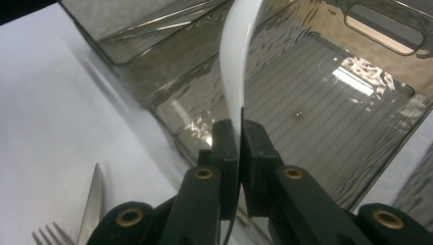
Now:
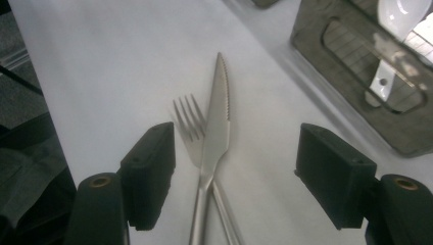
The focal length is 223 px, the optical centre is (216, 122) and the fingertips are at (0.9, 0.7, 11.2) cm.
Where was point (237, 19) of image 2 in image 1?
[123, 122]
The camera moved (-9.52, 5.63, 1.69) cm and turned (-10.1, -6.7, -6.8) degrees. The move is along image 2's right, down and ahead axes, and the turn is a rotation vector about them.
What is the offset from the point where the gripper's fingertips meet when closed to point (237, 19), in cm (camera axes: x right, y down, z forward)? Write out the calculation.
Match in image 1: (123, 122)
Lens distortion: small
With the camera's turn undone = (123, 122) rotated by (10.1, 6.7, 6.8) degrees = (154, 74)
Parallax in x = 154 - 237 = -83 px
Pixels from centre = 154 - 216 = -62 px
Depth = (focal length * move right - pixels from centre * move ahead) / parallax = (223 * (-9.52) - (-62) * 1.69) / (-83) = (-2122.96 - (-104.78)) / (-83) = -2018.18 / (-83) = 24.3 cm
Right of the camera = (x - centre x) * depth / focal length = (237 - 216) * 24.3 / 223 = 2.3 cm
Down from the camera = (y - centre y) * depth / focal length = (19 - 122) * 24.3 / 223 = -11.2 cm
From the fingertips = (right, down, depth) - fingertips = (2.3, -11.2, 24.3) - (0.9, 0.7, 11.2) = (1.4, -11.9, 13.1) cm
Between the fingers? no
